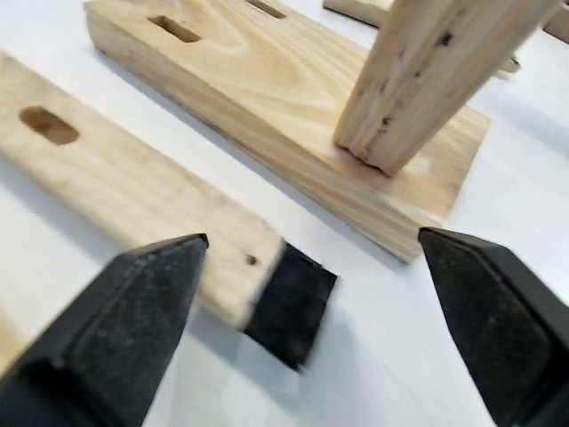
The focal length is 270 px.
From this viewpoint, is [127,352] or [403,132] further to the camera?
[403,132]

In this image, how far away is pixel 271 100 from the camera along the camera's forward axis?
148 mm

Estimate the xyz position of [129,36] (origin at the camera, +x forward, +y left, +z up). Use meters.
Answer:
(0.158, 0.101, 0.112)

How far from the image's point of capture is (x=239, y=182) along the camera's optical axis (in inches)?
5.81

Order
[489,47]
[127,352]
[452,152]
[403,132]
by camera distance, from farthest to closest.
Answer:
[452,152], [403,132], [489,47], [127,352]

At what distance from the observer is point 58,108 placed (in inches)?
4.68

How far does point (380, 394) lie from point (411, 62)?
12.4cm

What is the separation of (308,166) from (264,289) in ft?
0.234

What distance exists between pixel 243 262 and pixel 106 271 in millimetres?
46

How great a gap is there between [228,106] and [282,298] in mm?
109

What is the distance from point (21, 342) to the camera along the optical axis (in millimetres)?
91

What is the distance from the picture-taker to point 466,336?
7.2cm

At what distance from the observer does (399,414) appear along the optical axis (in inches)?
3.96

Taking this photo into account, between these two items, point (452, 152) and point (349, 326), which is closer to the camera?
point (349, 326)

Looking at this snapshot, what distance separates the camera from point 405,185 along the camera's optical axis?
13.6cm

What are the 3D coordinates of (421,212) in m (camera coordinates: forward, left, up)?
(0.128, -0.057, 0.007)

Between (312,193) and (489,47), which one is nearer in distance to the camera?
(489,47)

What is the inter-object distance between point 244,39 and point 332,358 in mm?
198

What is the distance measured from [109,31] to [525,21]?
0.213 m

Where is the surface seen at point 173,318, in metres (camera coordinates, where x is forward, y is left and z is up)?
(0.076, 0.036, -0.026)

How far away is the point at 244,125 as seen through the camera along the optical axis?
149 millimetres

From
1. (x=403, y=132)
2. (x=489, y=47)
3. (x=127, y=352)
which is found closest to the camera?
(x=127, y=352)

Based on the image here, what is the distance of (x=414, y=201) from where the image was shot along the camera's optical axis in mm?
131
